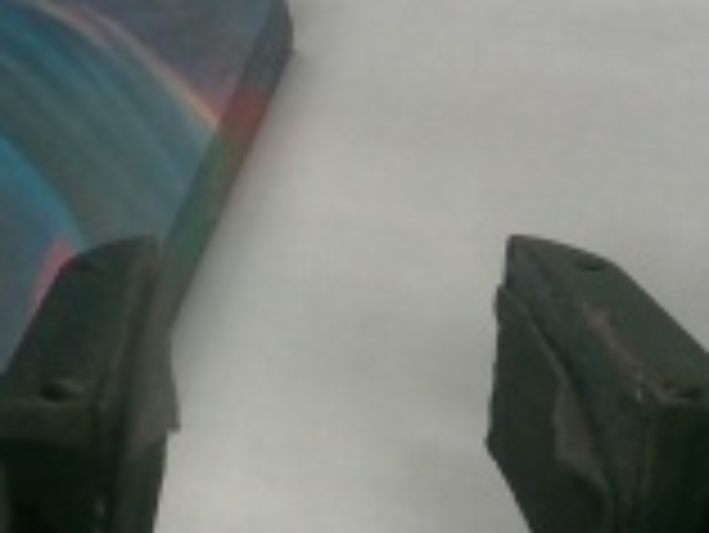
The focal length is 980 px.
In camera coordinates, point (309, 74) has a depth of 18.7 cm.
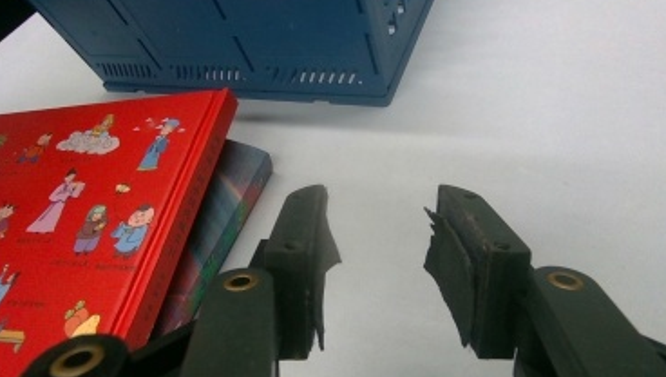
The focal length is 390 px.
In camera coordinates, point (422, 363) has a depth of 14.2 cm.
